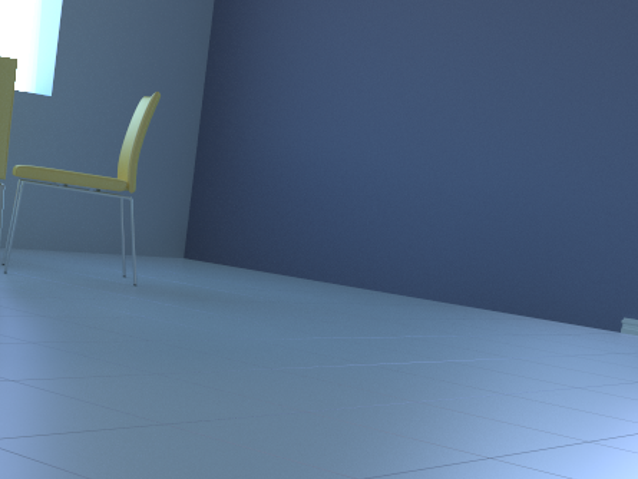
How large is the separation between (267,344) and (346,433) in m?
1.15

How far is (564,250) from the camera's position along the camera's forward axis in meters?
5.29

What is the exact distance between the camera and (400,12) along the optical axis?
5.88m

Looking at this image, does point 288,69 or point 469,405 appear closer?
point 469,405

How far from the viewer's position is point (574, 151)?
5.29m

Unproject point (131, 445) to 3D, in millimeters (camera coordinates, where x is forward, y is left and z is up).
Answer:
(1832, 269, -295)

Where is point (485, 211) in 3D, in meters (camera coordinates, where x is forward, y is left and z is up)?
(5.54, -0.73, 0.12)

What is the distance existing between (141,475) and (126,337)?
1.43 meters

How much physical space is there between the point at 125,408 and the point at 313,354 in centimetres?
108

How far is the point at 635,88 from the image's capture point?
5125mm

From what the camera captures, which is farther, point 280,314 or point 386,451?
point 280,314

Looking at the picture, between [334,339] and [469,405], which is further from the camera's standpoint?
[334,339]

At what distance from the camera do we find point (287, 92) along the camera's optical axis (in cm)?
629

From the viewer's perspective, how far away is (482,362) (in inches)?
136

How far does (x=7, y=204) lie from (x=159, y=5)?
4.29ft

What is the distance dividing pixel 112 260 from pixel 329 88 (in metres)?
1.32

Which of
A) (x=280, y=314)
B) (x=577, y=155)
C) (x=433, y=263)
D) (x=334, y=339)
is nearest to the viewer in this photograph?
(x=334, y=339)

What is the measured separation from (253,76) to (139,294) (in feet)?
7.94

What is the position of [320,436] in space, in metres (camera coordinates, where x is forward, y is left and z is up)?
(2.07, 0.00, -0.32)

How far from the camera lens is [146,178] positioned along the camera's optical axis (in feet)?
21.0

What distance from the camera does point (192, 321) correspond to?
3596mm

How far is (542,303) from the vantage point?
5340 millimetres

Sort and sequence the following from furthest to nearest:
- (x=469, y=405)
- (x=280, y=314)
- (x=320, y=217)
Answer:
(x=320, y=217) → (x=280, y=314) → (x=469, y=405)
